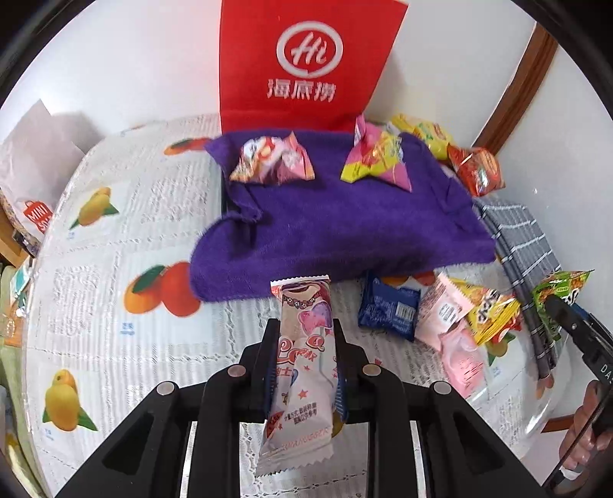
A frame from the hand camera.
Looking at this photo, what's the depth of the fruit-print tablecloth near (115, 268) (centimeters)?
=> 18.3 cm.
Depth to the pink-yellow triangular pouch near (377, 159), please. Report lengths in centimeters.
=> 26.9 cm.
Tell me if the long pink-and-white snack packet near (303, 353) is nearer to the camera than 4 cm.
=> No.
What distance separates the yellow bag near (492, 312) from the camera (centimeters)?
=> 18.2 cm.
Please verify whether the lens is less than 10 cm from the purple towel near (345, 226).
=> No.
